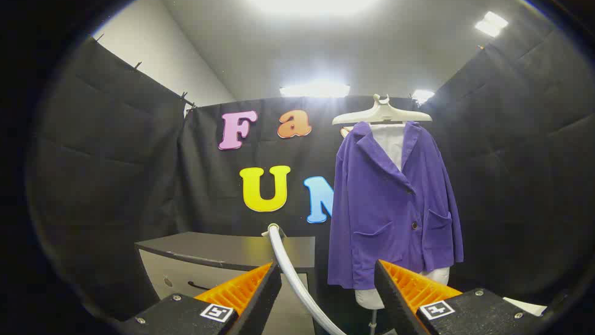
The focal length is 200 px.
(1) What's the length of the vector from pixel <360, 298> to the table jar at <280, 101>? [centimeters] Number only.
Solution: Table jar not found.
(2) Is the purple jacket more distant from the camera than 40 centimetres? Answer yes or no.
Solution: Yes.
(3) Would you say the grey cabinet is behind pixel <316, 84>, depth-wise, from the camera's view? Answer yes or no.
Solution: No.
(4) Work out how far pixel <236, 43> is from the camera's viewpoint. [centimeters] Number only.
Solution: 179.3
